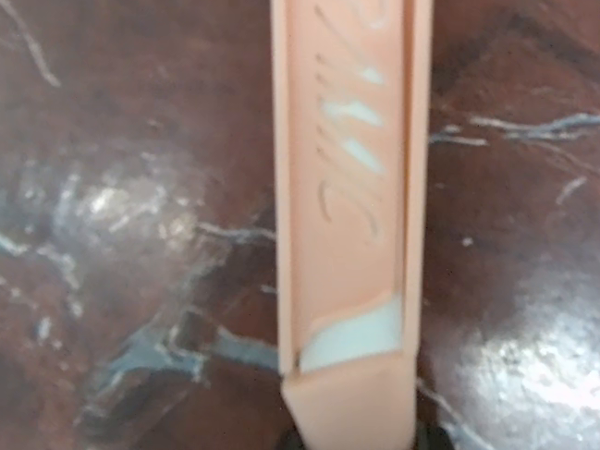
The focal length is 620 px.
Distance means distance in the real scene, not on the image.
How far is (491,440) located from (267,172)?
5.2 centimetres

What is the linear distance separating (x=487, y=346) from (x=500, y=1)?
47 millimetres

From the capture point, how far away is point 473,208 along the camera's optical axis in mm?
85

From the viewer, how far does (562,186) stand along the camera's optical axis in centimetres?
8.3

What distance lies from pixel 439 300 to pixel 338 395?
19 mm

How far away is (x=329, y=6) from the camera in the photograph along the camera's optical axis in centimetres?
6.9

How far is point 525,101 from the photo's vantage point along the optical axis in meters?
0.08

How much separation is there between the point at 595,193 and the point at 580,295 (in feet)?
0.05

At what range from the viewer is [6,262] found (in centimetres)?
9.6

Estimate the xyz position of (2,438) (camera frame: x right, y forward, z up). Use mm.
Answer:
(-45, 108, -29)

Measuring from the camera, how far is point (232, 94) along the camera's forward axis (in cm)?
8.2

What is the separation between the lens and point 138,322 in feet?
0.32

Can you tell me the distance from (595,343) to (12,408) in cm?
8.8

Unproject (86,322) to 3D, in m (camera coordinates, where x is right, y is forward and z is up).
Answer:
(-0.031, 0.098, -0.012)

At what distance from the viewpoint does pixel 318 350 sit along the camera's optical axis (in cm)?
8.8

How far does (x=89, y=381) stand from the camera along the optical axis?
103 millimetres

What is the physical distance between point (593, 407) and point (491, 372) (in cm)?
1.7

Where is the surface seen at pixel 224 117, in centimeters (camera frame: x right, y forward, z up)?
(-1.0, 8.3, 1.4)
